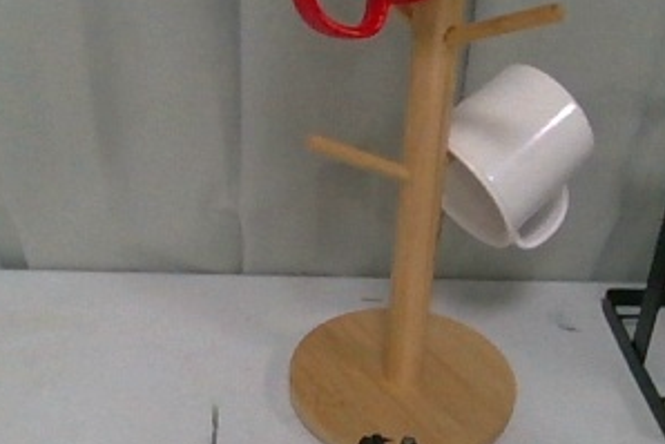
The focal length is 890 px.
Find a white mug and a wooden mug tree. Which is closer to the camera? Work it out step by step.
White mug: pixel (521, 137), depth ≈ 42.4 cm
Wooden mug tree: pixel (402, 371), depth ≈ 48.1 cm
Comparison: 42.4 < 48.1
Closer to the camera: white mug
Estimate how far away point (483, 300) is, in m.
0.581
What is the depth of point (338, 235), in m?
0.567
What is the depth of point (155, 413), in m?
0.487
